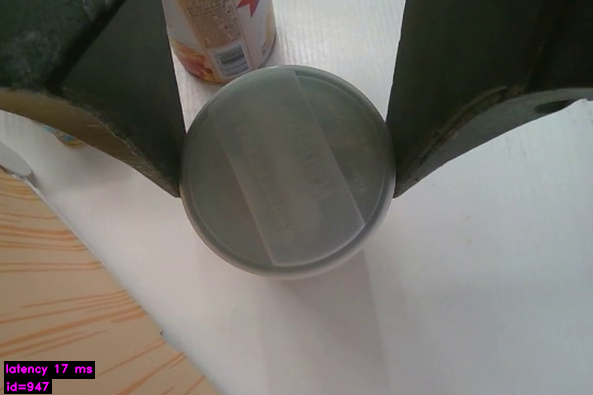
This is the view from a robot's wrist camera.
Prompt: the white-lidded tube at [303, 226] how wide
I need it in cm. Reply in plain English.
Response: Best guess: 6.5 centimeters.

